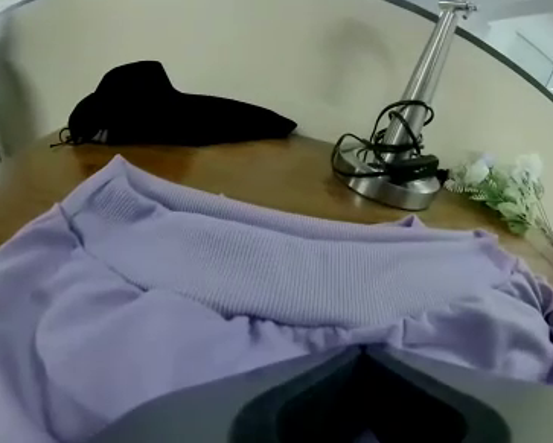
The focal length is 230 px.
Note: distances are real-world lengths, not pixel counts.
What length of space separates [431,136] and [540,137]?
0.879 feet

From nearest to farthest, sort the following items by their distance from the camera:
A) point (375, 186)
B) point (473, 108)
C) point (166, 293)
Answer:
1. point (166, 293)
2. point (375, 186)
3. point (473, 108)

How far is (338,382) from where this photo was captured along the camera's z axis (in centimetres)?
7.6

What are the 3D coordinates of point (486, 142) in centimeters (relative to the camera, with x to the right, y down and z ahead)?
(38.3, -16.6, 30.5)

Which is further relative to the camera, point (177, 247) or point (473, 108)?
point (473, 108)

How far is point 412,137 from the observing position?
0.232 m

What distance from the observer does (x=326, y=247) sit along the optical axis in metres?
0.135

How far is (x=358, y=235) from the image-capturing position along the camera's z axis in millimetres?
140

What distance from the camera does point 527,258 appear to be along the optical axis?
184mm

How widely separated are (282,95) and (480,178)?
0.349 meters

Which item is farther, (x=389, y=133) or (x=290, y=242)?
(x=389, y=133)

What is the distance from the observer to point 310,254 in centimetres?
13.2

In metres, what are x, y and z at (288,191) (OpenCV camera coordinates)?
(0.012, -0.031, 0.239)

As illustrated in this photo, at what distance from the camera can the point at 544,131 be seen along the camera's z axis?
24.7 centimetres

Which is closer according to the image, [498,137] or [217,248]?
[217,248]

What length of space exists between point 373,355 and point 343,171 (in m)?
0.219

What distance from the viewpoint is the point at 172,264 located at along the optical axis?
0.436 feet

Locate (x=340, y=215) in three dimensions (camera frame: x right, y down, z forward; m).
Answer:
(0.060, -0.006, 0.213)

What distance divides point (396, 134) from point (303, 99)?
7.06 inches

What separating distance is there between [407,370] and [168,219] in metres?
0.150

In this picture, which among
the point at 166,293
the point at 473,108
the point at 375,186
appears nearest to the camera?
the point at 166,293

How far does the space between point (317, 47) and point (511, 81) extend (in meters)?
0.351

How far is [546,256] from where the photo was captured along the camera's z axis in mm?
191
